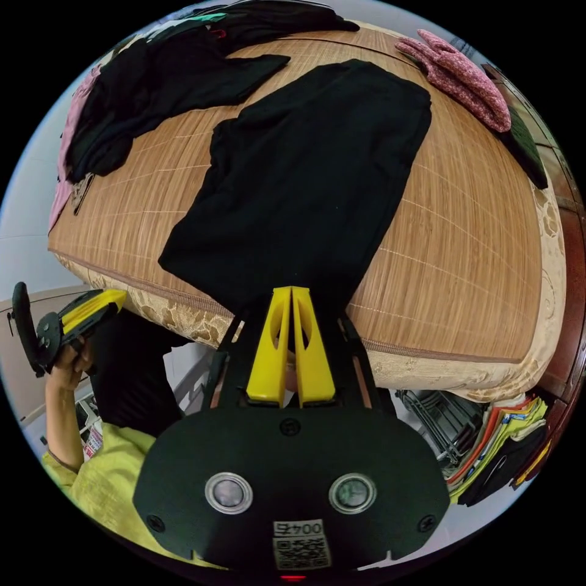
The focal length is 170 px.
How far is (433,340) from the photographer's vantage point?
0.194 m

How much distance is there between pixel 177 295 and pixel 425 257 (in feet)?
1.158

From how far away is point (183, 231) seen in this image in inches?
6.43

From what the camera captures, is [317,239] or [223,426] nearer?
[223,426]

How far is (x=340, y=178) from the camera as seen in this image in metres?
0.167

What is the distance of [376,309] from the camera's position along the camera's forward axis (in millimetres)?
197

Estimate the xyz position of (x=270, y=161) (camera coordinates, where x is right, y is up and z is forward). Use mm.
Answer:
(-26, 166, 166)

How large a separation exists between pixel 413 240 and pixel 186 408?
47.39 inches

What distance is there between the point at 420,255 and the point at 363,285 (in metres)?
0.094

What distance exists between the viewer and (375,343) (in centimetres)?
20.2

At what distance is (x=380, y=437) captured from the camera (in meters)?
0.039

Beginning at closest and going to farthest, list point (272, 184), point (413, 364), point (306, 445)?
point (306, 445), point (272, 184), point (413, 364)

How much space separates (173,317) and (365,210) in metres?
0.306

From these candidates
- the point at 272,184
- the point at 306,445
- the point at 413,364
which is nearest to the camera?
the point at 306,445

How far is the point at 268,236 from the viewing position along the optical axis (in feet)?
0.586

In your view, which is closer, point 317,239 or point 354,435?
point 354,435

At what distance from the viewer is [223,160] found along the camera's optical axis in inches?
6.57

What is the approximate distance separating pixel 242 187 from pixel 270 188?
33 mm

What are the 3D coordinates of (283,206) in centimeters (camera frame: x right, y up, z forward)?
(-1.0, 10.3, 17.5)

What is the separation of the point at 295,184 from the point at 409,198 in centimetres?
15.7

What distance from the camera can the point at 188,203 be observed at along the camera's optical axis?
200 mm

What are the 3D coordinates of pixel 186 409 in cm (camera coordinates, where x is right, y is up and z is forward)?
(-61.6, -64.8, 74.1)

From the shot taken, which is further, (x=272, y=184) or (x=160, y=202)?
(x=160, y=202)
